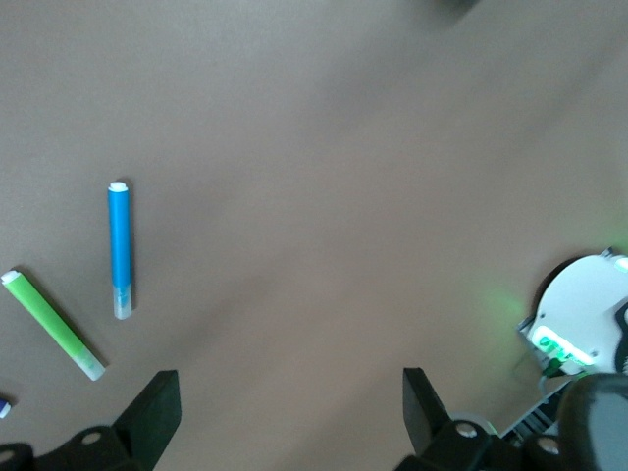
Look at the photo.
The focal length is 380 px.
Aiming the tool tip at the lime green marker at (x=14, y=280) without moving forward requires 24 centimeters left and 0 centimeters up.
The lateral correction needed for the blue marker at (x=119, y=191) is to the left.
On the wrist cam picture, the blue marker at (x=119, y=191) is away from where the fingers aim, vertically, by 8 centimeters up.
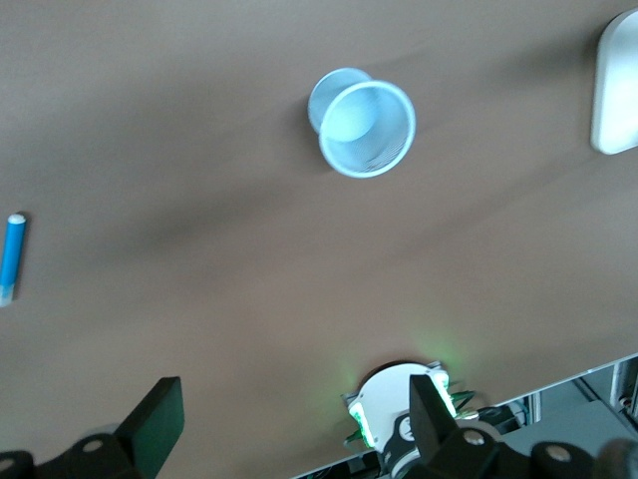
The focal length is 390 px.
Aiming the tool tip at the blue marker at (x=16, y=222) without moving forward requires 33 centimeters left and 5 centimeters up.
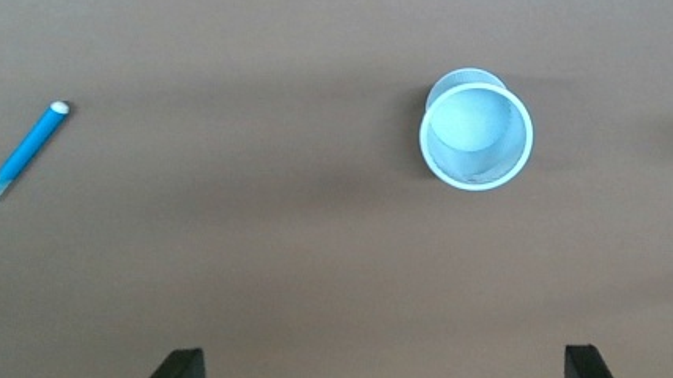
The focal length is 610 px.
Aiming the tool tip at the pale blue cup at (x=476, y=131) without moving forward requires 6 centimeters right and 1 centimeter up.
